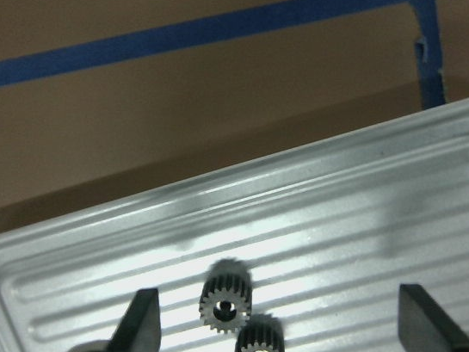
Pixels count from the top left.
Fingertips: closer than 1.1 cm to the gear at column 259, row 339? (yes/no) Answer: no
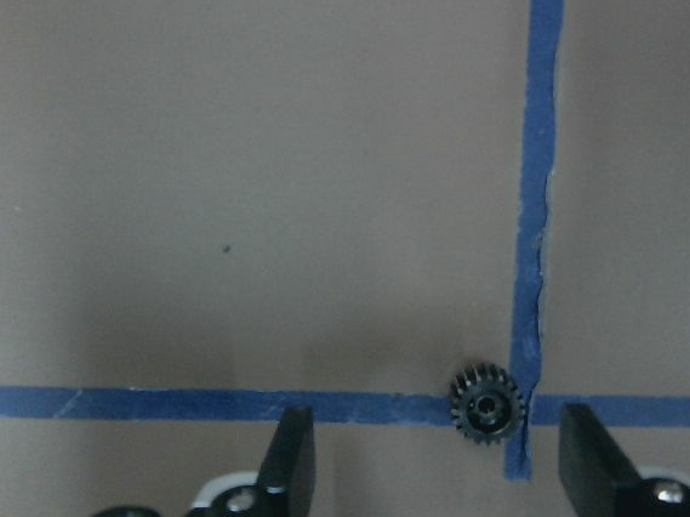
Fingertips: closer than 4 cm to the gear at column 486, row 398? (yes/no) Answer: yes
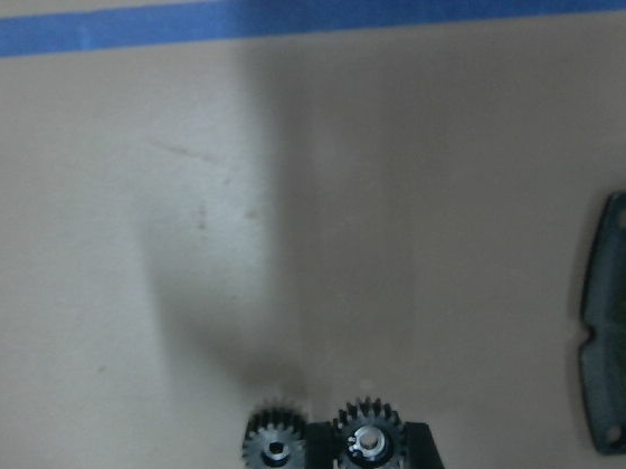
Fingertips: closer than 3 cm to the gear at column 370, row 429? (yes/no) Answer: yes
